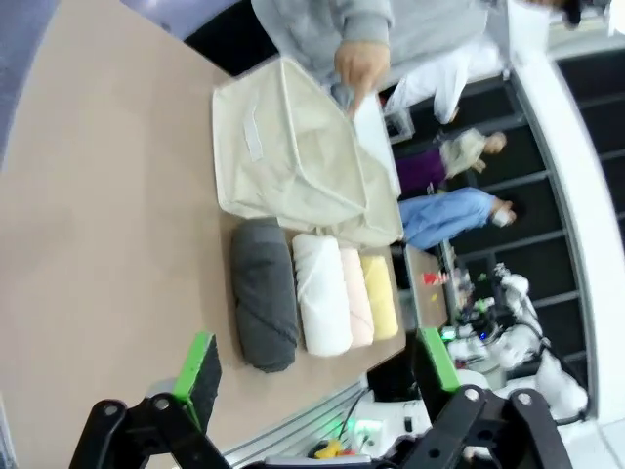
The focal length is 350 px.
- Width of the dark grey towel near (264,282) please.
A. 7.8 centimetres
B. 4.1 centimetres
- A
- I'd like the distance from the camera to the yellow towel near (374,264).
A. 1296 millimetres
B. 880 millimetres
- B
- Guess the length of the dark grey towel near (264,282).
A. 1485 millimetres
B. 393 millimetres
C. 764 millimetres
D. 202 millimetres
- D
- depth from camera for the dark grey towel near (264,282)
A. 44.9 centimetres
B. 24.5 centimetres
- A
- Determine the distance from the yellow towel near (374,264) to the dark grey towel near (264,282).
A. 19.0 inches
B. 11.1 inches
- A
